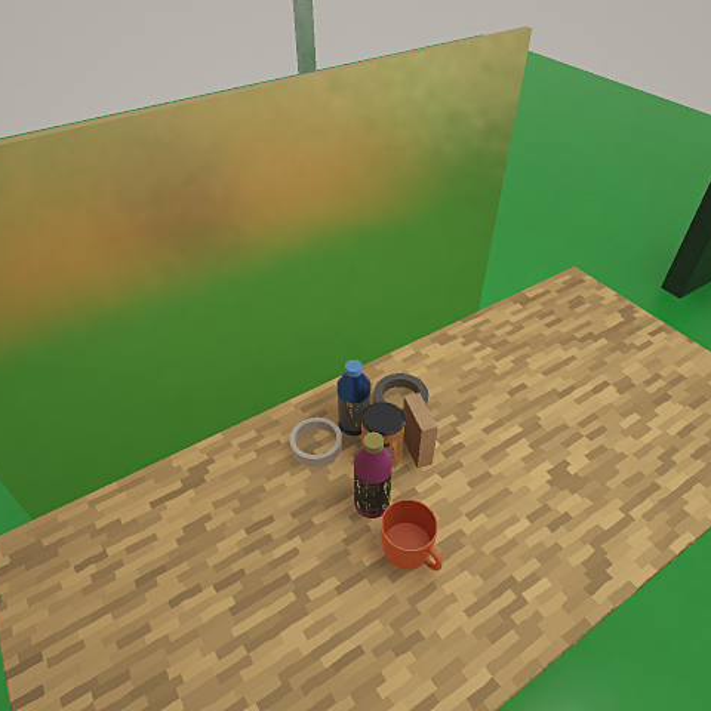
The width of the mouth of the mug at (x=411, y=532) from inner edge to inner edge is 81 mm.
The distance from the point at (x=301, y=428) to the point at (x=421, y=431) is 241 mm.
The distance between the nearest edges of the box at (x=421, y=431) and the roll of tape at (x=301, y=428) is 113 mm.
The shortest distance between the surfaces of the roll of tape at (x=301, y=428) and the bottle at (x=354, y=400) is 10 mm.
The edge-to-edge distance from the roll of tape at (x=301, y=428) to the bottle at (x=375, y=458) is 79 mm.
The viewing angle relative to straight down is 46°.
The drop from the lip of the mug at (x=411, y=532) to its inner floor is 63 mm.
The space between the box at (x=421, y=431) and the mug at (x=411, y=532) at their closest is 106 mm.
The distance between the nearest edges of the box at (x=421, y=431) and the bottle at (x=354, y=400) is 62 mm.
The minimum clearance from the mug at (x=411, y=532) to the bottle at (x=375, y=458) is 23 mm.
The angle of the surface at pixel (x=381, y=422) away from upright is 90°.
